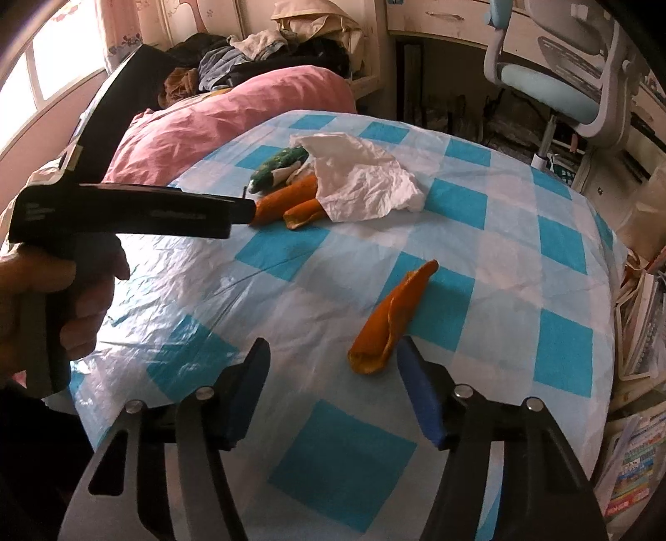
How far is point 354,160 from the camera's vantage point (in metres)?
0.220

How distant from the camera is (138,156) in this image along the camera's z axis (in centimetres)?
28.0

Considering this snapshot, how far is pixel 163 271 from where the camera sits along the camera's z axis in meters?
0.186

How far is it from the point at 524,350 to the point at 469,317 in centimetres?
4.4

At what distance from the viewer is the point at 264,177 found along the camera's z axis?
0.214m

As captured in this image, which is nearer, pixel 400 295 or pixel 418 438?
pixel 418 438

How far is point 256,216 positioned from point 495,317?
192 mm

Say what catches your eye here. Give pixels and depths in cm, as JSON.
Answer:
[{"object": "tissue", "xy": [362, 178], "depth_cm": 20.3}]

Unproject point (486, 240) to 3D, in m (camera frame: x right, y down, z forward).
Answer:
(0.119, -0.031, 0.172)

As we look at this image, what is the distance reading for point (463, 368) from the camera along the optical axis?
122mm

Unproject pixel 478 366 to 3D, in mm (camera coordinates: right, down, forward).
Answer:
(81, 48, 121)

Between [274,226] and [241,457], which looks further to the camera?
[274,226]

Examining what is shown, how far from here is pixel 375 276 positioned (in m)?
0.164

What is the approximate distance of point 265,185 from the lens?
0.220 m

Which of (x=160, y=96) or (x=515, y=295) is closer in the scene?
(x=515, y=295)

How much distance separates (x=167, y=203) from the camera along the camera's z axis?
0.320 ft

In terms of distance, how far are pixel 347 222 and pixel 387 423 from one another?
0.145 meters

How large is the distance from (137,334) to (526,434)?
0.233 m
